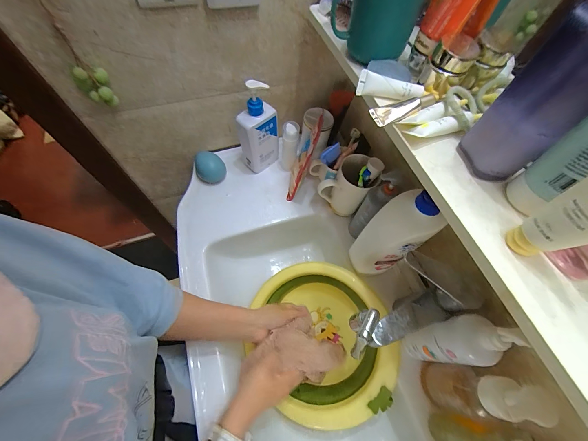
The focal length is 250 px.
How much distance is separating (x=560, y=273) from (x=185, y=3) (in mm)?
558

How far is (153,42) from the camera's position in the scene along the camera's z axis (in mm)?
393

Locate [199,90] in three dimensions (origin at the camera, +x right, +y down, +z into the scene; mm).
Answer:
(-185, -253, 486)

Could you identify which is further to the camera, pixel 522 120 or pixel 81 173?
pixel 81 173

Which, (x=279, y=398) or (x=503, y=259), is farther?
(x=279, y=398)

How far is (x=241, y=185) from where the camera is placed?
1.948ft

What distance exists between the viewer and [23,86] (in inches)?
15.80

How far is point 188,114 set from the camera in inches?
20.71

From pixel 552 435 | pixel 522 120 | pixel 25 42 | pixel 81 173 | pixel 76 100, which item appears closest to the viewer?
pixel 522 120

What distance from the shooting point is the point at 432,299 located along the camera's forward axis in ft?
1.226

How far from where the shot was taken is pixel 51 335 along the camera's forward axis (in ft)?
0.635

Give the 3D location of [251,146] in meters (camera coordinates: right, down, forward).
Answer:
(-0.094, -0.164, 0.553)

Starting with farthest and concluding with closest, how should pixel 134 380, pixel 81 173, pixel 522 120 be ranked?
pixel 81 173
pixel 134 380
pixel 522 120

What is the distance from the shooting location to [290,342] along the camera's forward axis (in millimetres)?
396

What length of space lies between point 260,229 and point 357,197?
22.4 cm

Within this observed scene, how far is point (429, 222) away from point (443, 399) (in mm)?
285

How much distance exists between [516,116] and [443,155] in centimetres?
6.9

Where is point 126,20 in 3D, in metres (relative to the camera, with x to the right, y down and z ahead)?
(-0.245, -0.293, 0.364)

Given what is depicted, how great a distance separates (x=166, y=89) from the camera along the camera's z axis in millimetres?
463

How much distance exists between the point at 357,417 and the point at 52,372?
1.469 feet

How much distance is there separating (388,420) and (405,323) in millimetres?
320

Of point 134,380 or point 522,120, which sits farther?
point 134,380

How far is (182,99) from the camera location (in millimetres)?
492
